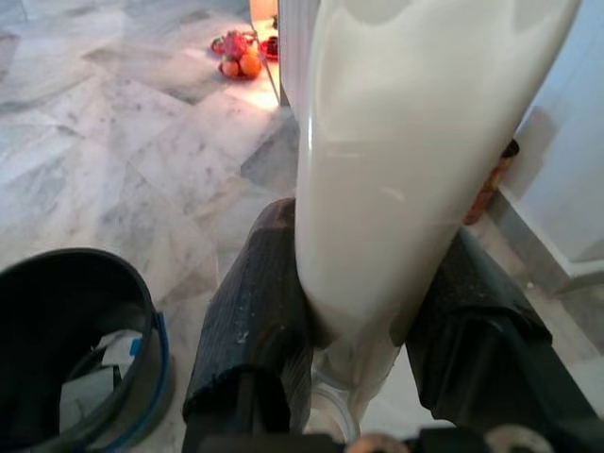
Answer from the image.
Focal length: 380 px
Would you say point column 105, row 123 or point column 318, row 318 is farther from the camera? Point column 105, row 123.
Estimate the distance from the camera to point column 35, row 132. Around 46.5 in.
depth of point column 188, row 315 Around 32.3 in.
Let me check the distance from point column 188, row 315 to point column 365, row 25. Around 32.5 in.
Estimate how far from the lens point column 565, row 226 is. Around 32.2 in.
I'd like the distance from the camera to point column 529, row 294. Around 34.5 in.
